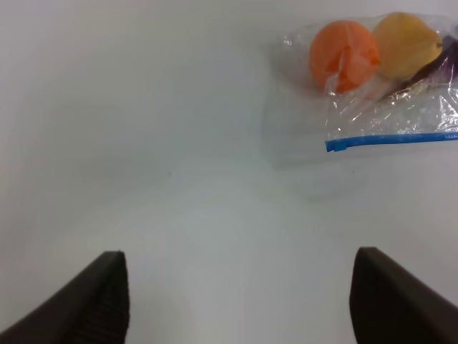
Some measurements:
To grasp the blue strip, the jaws have to slide right.
The blue strip sits 19.3 inches from the camera.
